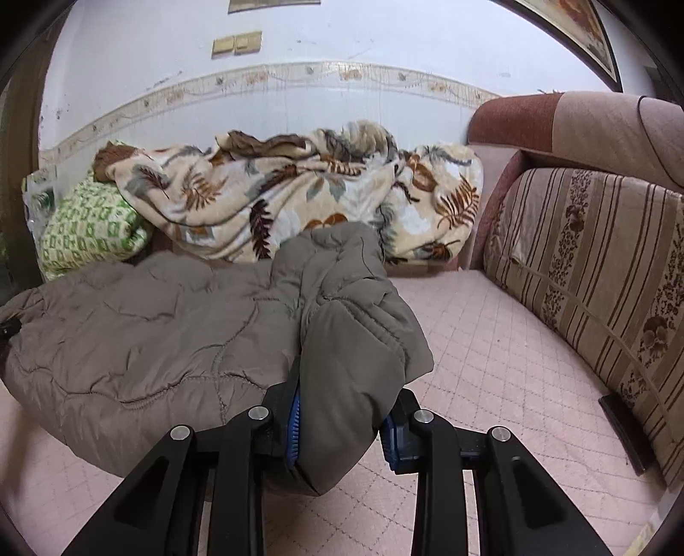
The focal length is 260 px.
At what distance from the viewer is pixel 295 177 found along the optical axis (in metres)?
0.552

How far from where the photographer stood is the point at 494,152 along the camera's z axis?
56.6 centimetres

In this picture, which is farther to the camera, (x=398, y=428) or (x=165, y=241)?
(x=165, y=241)

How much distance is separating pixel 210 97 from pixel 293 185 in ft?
1.698

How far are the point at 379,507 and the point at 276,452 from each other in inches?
7.45

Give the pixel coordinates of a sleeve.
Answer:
(351,342)

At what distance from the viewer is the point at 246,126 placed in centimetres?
67.6

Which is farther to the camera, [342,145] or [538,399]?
[342,145]

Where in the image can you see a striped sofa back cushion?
(599, 274)

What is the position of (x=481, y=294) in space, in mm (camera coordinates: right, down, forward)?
(313, 0, 515)

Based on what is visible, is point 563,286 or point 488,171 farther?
point 488,171

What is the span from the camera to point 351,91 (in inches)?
25.67

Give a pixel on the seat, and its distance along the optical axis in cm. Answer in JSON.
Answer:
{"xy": [505, 368], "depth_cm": 31.8}

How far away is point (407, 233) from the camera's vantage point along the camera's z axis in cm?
53.0

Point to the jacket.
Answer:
(141, 334)

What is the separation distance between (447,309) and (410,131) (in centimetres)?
62.8

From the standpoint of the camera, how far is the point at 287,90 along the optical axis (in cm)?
63.2

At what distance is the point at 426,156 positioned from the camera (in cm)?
65.1

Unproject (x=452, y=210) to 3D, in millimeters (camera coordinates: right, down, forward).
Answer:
(269, -198, 554)

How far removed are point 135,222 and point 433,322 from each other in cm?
66.7

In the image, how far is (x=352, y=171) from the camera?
0.620m
